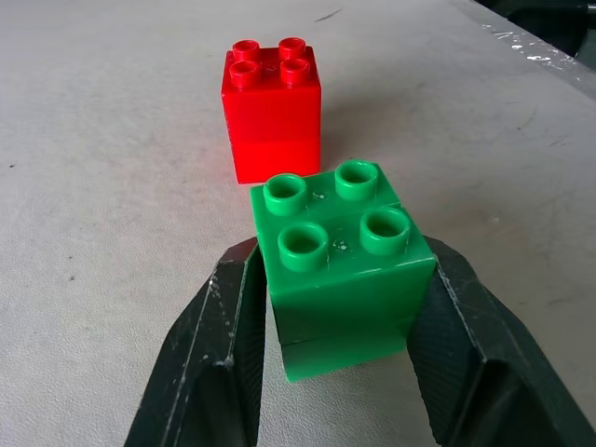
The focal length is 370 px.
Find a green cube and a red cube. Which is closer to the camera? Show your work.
Green cube: pixel (350, 263), depth ≈ 7.3 cm
Red cube: pixel (270, 86), depth ≈ 12.0 cm
Depths: 7.3 < 12.0
Answer: green cube
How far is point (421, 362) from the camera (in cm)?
8.3
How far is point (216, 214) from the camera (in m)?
0.14
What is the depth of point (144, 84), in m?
0.20
